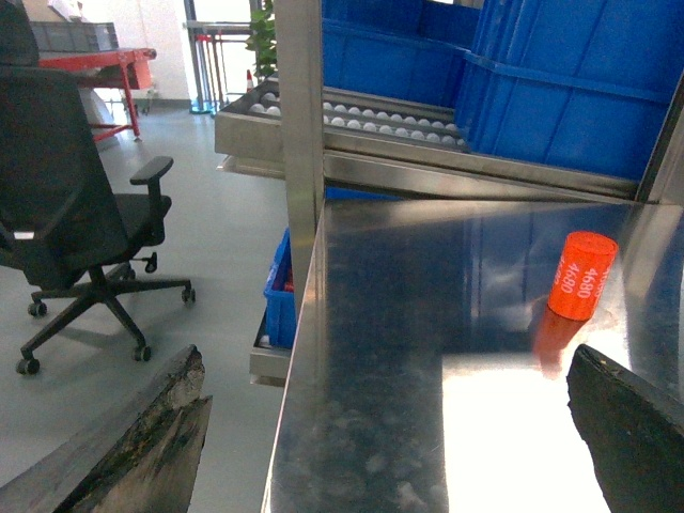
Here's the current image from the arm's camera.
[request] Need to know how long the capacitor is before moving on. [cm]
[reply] 9.5 cm.
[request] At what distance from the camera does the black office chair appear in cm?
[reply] 130.5 cm.
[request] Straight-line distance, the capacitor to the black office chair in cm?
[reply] 139.3 cm.
